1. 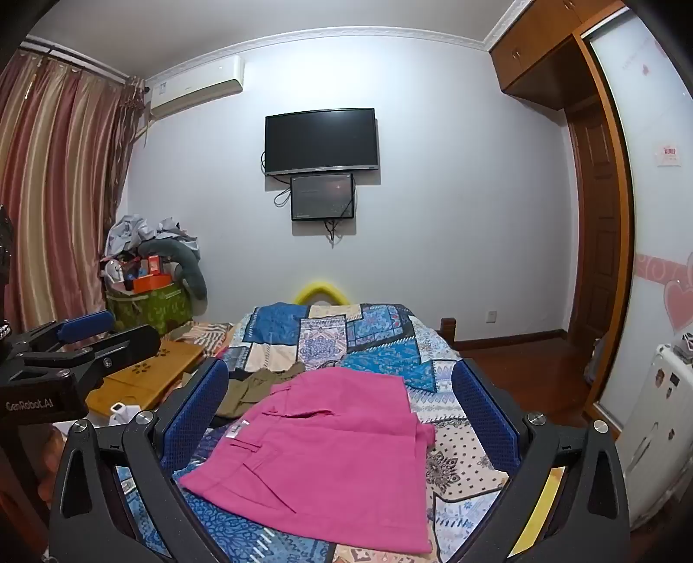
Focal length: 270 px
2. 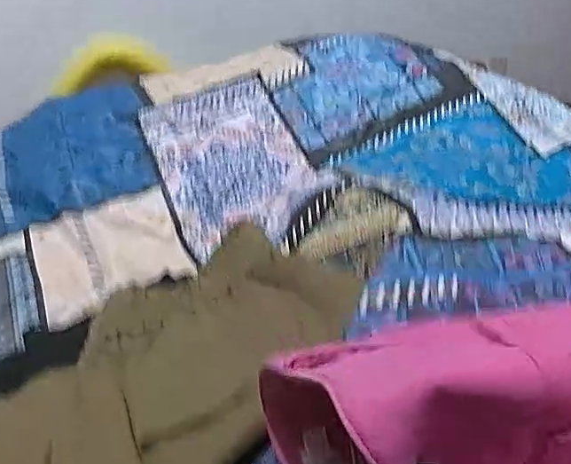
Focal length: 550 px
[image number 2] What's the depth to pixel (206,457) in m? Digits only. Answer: 0.30
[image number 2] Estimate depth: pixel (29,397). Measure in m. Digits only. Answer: 0.37
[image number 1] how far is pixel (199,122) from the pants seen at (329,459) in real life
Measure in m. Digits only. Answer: 2.25
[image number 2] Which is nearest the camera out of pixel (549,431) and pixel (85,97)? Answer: pixel (549,431)
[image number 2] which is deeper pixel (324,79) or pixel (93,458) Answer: pixel (324,79)
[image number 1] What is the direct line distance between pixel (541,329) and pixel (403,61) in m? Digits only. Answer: 2.42
